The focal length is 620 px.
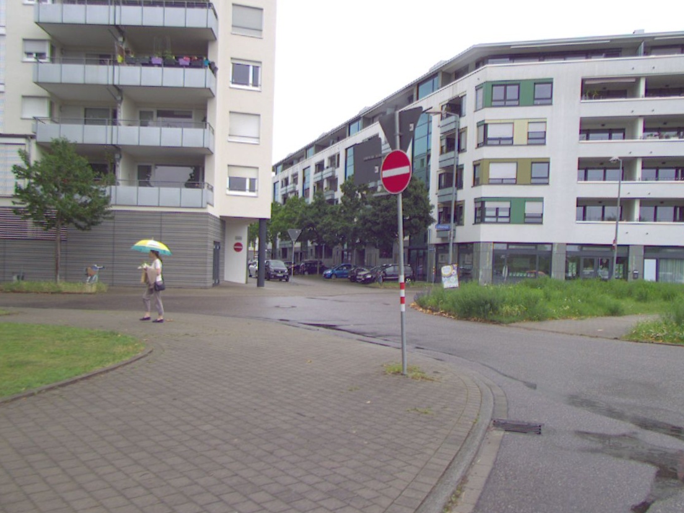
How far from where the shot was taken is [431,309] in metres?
20.9

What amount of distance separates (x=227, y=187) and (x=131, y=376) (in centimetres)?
2631

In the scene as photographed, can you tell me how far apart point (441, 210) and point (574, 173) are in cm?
1144

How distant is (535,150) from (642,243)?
379 inches

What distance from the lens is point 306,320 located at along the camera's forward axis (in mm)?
16738

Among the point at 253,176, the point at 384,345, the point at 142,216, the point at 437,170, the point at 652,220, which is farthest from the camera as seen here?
the point at 437,170

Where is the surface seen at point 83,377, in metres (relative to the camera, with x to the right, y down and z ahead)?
(-2.91, 1.31, 6.78)

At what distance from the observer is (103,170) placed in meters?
32.4

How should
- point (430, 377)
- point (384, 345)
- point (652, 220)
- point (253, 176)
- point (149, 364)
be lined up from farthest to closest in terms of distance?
point (652, 220) → point (253, 176) → point (384, 345) → point (430, 377) → point (149, 364)

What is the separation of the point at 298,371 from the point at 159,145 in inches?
923

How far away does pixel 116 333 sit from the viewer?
10.7 metres

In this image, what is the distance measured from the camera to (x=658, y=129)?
49.2 metres

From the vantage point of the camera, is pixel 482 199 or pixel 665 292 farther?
pixel 482 199

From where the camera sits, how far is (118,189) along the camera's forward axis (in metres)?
29.0

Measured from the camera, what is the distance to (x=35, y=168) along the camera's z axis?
24711 millimetres

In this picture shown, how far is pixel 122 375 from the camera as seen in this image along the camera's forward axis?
279 inches

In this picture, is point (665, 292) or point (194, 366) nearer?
point (194, 366)

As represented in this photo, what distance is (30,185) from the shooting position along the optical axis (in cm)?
2893

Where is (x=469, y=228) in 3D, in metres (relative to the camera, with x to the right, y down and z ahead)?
(9.82, -2.03, 48.08)

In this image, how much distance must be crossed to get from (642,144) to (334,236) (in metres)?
24.9

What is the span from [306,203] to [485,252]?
104 ft

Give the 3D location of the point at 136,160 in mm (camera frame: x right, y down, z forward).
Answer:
(-10814, -4836, 32077)
